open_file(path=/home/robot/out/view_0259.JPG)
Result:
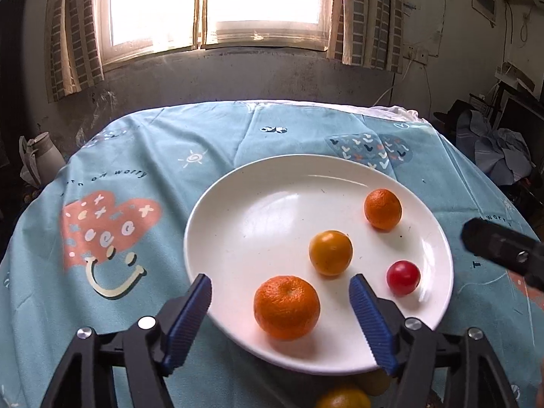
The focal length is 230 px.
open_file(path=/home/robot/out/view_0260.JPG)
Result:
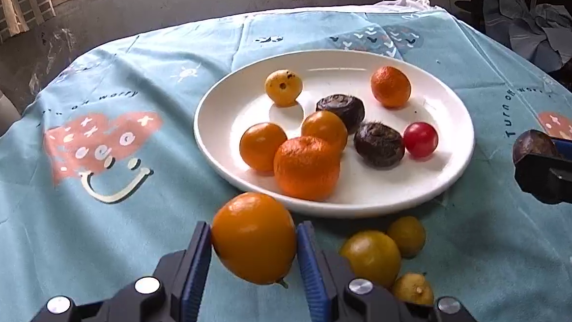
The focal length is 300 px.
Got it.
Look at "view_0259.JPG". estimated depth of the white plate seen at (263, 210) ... 25.7 cm.
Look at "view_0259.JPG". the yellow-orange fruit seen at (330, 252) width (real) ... 3.7 cm.
